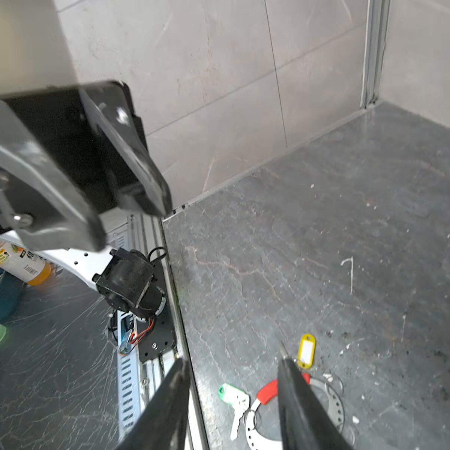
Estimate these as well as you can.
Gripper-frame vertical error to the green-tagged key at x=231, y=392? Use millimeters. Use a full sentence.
The up/down move of the end effector in its own frame that lines it up with the green-tagged key at x=231, y=392 is 301 millimeters down.
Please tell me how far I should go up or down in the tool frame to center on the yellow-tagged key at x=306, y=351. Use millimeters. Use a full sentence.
The TCP, moving up or down in the end effector's frame to center on the yellow-tagged key at x=306, y=351, needs to go 249 millimeters down.
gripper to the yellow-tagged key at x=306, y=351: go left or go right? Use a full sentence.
For alignment with the yellow-tagged key at x=306, y=351, the direction of travel is right.
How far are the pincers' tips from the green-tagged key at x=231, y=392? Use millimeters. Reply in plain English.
Straight-line range from the fingertips to the green-tagged key at x=231, y=392: 348 millimeters.
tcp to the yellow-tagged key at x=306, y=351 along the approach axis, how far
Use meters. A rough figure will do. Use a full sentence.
The approach depth from the fingertips to the yellow-tagged key at x=306, y=351 is about 0.20 meters.
